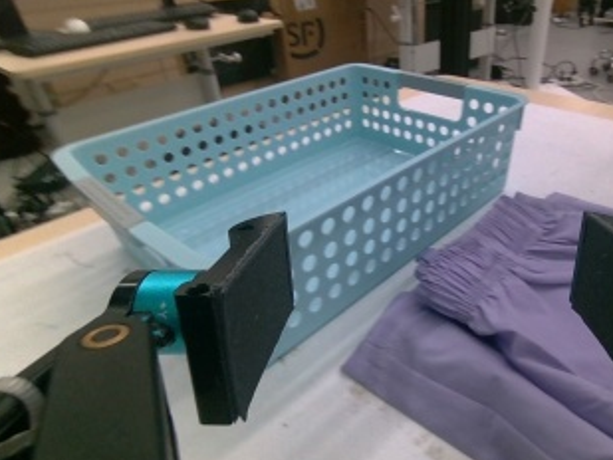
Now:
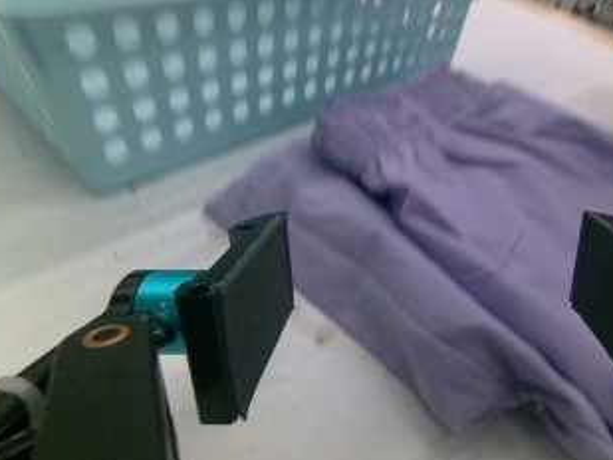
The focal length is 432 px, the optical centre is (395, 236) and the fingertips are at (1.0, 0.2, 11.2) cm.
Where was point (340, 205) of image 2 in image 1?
[456, 351]
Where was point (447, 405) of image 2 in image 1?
out of view
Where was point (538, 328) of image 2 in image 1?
out of view
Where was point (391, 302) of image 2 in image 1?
[524, 439]
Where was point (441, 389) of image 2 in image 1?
out of view
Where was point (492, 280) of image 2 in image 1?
[609, 409]
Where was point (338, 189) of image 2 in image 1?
[451, 337]
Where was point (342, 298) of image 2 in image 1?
[476, 437]
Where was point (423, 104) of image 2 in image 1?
[499, 238]
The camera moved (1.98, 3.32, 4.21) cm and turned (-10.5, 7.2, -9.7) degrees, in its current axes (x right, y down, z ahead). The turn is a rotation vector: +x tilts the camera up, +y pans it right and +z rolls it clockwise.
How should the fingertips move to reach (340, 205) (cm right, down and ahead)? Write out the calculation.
In image 1: (456, 351)
Lens distortion: small
Without the rotation = (456, 351) rotated by (10.5, -7.2, 9.7) degrees = (387, 273)
Shift in y = 273 − 205 = 68 px
Pixels from centre = 273 − 236 = 37 px
Depth = (focal length × move down − pixels from centre × move ahead) ÷ shift = (432 × 3.32 − 37 × 4.21) ÷ 68 = (1434.24 − 155.77) ÷ 68 = 1278.47 ÷ 68 = 18.8 cm
Right of the camera = (x − centre x) × depth ÷ focal length = (340 − 395) × 18.8 ÷ 432 = -2.4 cm
Down from the camera = (y − centre y) × depth ÷ focal length = (205 − 236) × 18.8 ÷ 432 = -1.3 cm
Offset = (right, down, depth) − fingertips = (-2.4, -1.3, 18.8) − (1.0, 0.2, 11.2) = (-3.4, -1.5, 7.6) cm
Between the fingers? no
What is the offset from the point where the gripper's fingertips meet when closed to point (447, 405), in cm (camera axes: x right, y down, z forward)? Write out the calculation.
In image 1: out of view, so can't triangulate
Depth by eye ≈ 14.1 cm
Right of the camera = (x − centre x) × depth ÷ focal length = (447 − 395) × 14.1 ÷ 432 = 1.7 cm
Down from the camera = (y − centre y) × depth ÷ focal length = (405 − 236) × 14.1 ÷ 432 = 5.5 cm
Offset = (right, down, depth) − fingertips = (1.7, 5.5, 14.1) − (1.0, 0.2, 11.2) = (0.7, 5.3, 2.9) cm
Between the fingers? no
